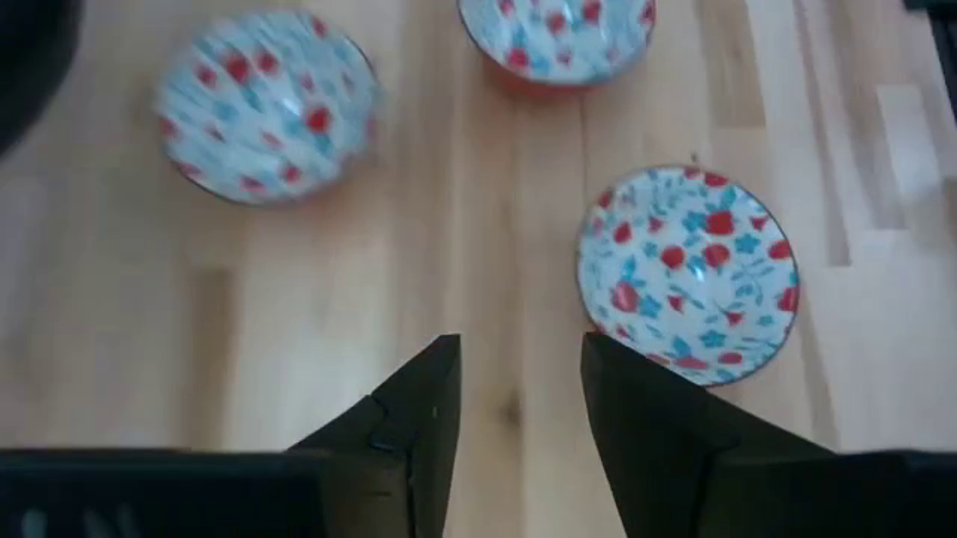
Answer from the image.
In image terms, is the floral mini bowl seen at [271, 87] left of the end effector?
Yep.
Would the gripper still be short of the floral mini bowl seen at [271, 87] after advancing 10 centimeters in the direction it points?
Yep.
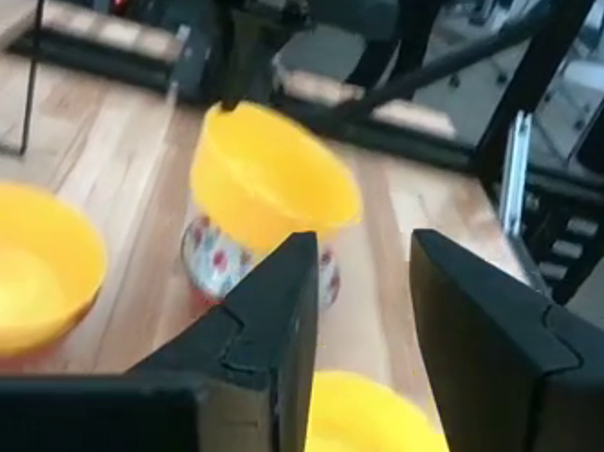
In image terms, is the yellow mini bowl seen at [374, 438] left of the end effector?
Nope.
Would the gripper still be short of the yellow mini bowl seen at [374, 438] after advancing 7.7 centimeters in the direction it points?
Yep.
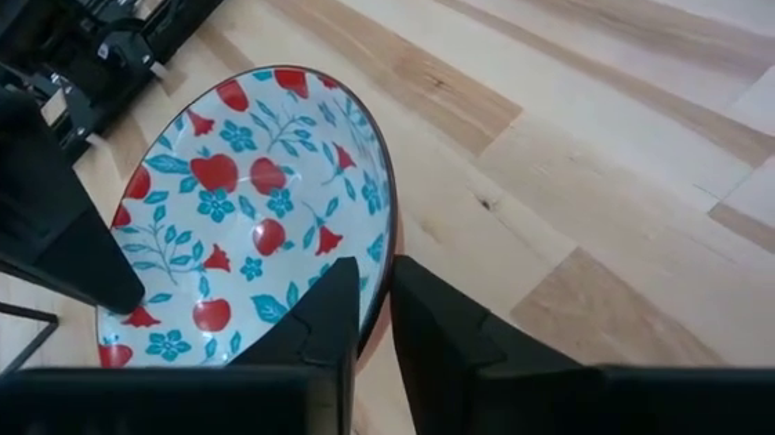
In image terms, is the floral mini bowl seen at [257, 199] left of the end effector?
Yep.
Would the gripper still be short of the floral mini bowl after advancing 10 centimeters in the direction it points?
Nope.
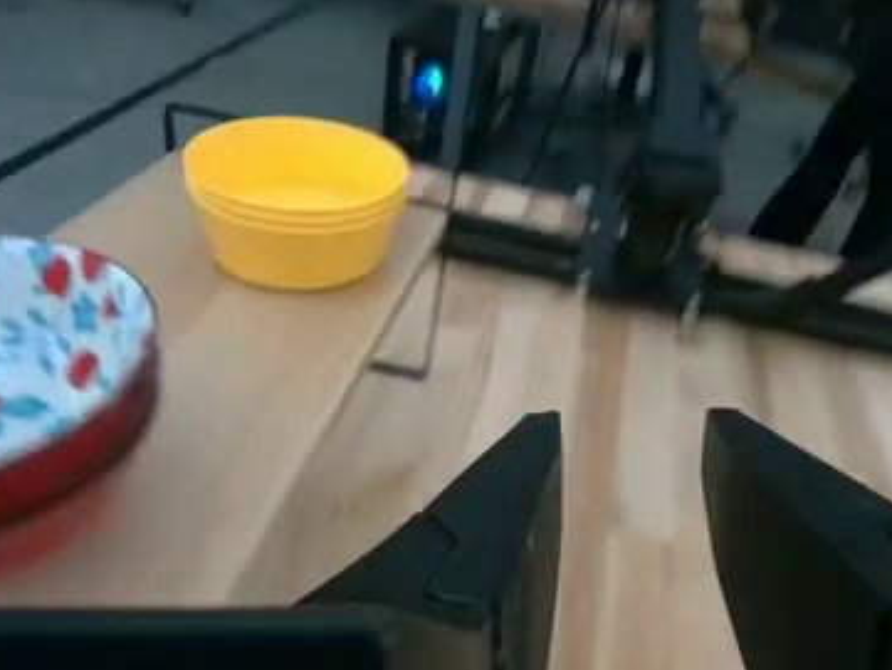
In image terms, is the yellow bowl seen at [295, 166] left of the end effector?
Yep.
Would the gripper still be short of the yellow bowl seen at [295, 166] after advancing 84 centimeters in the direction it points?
Nope.
